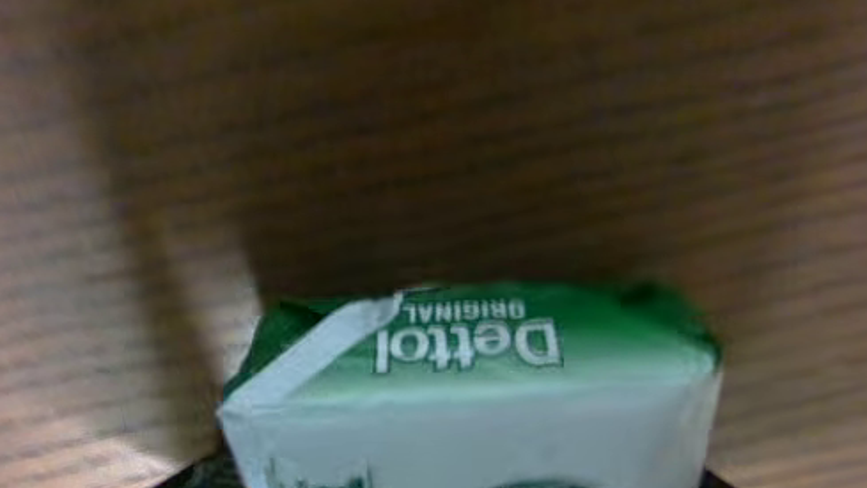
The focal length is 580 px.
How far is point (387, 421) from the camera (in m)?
0.06
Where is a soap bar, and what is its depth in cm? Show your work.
Position in the image: (468, 421)
Endpoints: (231, 448), (704, 448)
Apparent span = 704 - 231 = 473 px
Actual span: about 5.6 cm
Distance from the camera = focal length * actual span / apparent span = 580 * 5.6 / 473 = 6.9 cm
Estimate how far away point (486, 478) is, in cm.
6.6
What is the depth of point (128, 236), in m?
0.08
